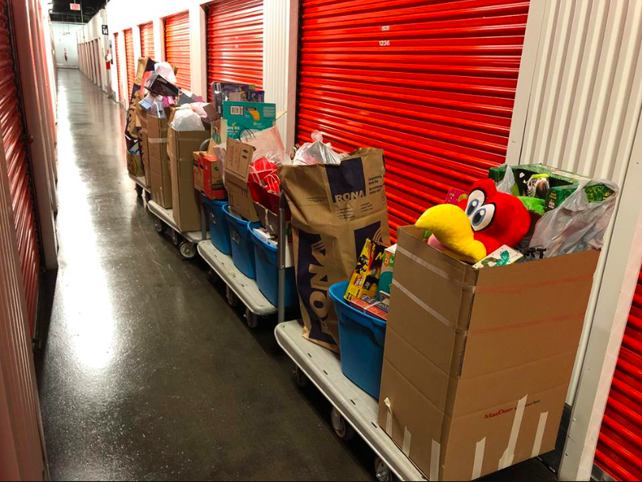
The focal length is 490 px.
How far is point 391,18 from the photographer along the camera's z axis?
3.24 meters

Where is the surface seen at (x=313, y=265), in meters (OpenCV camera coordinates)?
(-0.04, 0.12, 2.30)

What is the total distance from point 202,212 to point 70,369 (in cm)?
154

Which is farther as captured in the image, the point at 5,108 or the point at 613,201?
the point at 5,108

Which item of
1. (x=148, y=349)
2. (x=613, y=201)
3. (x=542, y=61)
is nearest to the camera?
(x=613, y=201)

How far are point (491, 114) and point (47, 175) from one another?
322 cm

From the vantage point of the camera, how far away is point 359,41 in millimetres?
3607

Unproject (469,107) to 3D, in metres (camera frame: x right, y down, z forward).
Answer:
(0.82, -0.73, 2.70)

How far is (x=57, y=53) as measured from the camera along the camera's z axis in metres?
39.8

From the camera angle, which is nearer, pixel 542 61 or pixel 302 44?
pixel 542 61

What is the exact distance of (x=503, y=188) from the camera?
5.58 ft

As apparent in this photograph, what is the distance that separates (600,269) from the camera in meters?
1.86

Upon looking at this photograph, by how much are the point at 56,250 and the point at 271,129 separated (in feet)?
6.98

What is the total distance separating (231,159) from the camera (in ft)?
9.91

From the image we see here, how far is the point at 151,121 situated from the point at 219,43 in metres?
2.51

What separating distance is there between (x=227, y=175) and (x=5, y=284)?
204cm

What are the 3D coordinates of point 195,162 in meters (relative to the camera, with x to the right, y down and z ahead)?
(-0.95, -0.59, 3.71)

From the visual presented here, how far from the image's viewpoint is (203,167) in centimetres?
351

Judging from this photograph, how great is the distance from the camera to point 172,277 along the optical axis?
12.3 feet

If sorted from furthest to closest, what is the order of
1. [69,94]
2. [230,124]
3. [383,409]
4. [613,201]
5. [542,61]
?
[69,94]
[230,124]
[542,61]
[383,409]
[613,201]

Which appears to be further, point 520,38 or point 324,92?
point 324,92

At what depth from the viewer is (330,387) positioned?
2080 millimetres

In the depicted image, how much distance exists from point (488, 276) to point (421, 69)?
81.8 inches
